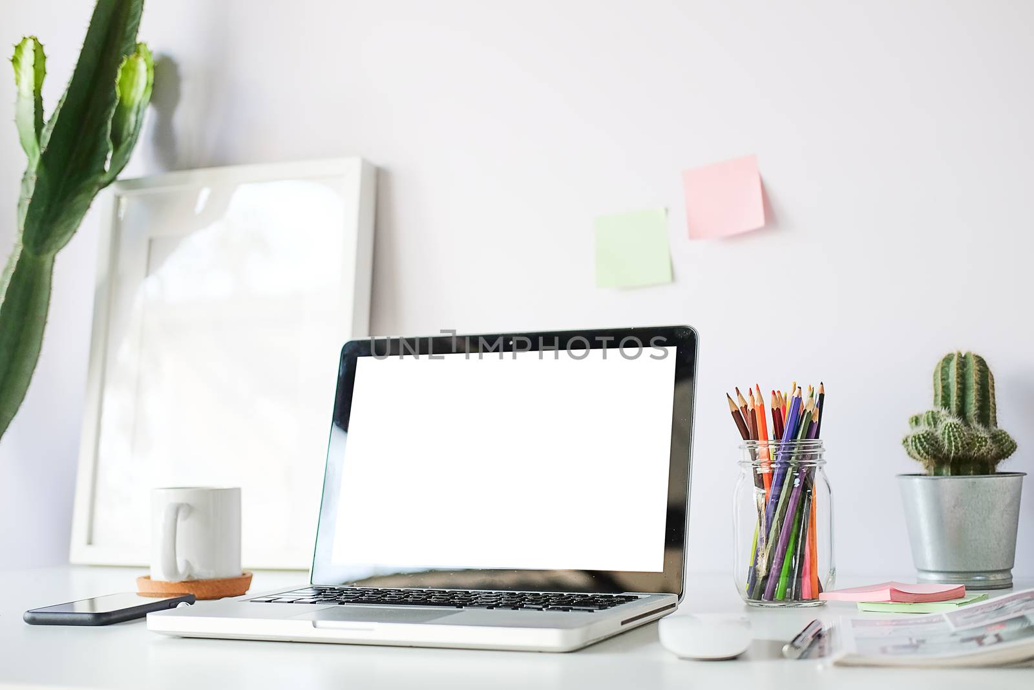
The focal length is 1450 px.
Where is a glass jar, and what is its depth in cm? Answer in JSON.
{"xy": [783, 524], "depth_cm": 105.6}
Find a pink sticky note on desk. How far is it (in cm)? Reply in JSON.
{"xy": [897, 593], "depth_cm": 98.8}
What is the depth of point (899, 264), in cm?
123.8
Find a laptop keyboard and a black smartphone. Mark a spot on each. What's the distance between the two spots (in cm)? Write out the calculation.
Laptop keyboard: at (449, 599), depth: about 98.8 cm
Black smartphone: at (105, 608), depth: about 99.8 cm
Offset across the image: about 23.7 cm
Depth offset = 99.8 - 98.8 = 1.0 cm
Total distance = sqrt(offset across the image^2 + depth offset^2) = sqrt(23.7^2 + 1.0^2) = 23.7 cm
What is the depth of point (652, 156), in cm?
132.2
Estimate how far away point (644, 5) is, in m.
1.339
